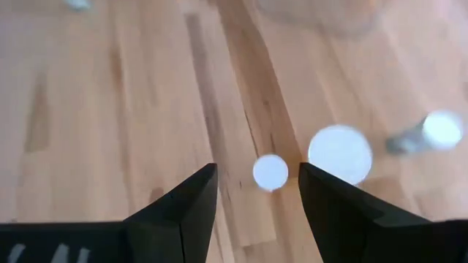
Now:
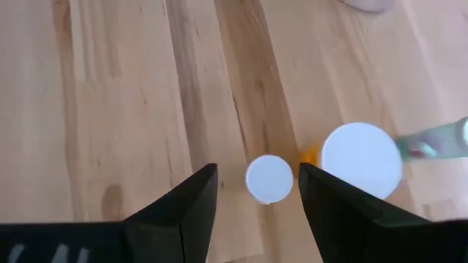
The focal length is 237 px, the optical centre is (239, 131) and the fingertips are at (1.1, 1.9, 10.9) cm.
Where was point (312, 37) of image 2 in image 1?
[307, 61]
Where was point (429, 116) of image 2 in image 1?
[411, 116]
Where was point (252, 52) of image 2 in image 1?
[258, 77]
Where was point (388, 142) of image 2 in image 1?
[361, 142]
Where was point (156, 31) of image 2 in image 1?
[183, 69]
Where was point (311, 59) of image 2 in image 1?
[307, 79]
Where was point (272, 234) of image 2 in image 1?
[282, 223]
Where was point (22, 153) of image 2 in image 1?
[90, 165]
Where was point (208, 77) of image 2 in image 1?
[225, 101]
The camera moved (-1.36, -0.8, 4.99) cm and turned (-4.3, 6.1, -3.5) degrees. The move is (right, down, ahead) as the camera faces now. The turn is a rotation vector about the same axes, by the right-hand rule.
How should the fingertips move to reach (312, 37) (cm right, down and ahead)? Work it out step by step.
In image 1: (307, 61)
Lens distortion: small
With the camera's turn undone = (307, 61) rotated by (4.3, -6.1, 3.5) degrees = (286, 47)
Disparity in x = 286 - 312 = -26 px
Pixels from centre = 286 - 239 = 47 px
Depth = (focal length * move right - pixels from centre * move ahead) / disparity = (237 * (-1.36) - 47 * 4.99) / (-26) = (-322.32 - 234.53) / (-26) = -556.85 / (-26) = 21.4 cm
Right of the camera = (x - centre x) * depth / focal length = (312 - 239) * 21.4 / 237 = 6.6 cm
Down from the camera = (y - centre y) * depth / focal length = (37 - 131) * 21.4 / 237 = -8.5 cm
From the fingertips = (right, down, depth) - fingertips = (6.6, -8.5, 21.4) - (1.1, 1.9, 10.9) = (5.5, -10.4, 10.5) cm
Is that point where the fingertips would close? no
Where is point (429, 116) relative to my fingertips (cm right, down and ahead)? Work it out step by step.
In image 1: (411, 116)
Lens distortion: small
With the camera's turn undone = (411, 116) rotated by (4.3, -6.1, 3.5) degrees = (377, 109)
Disparity in x = 377 - 429 = -52 px
Pixels from centre = 377 - 239 = 138 px
Depth = (focal length * move right - pixels from centre * move ahead) / disparity = (237 * (-1.36) - 138 * 4.99) / (-52) = (-322.32 - 688.62) / (-52) = -1010.94 / (-52) = 19.4 cm
Right of the camera ~ 15.8 cm
Down from the camera ~ -1.2 cm
From the fingertips = (right, down, depth) - fingertips = (15.8, -1.2, 19.4) - (1.1, 1.9, 10.9) = (14.7, -3.1, 8.5) cm
Is that point where the fingertips would close? no
